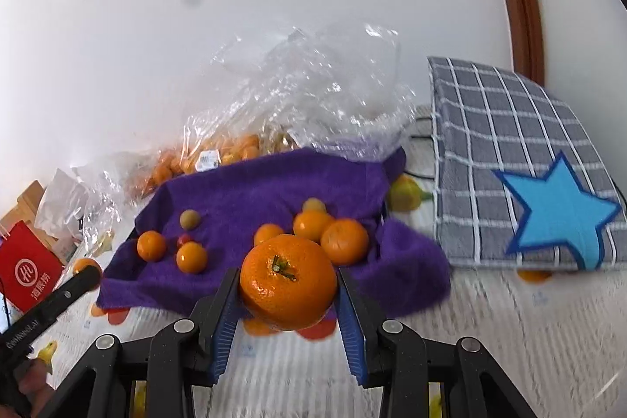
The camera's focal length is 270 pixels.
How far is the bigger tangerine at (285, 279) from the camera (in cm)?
10.9
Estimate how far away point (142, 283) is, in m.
0.246
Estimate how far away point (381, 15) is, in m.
0.366
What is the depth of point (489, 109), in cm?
25.5
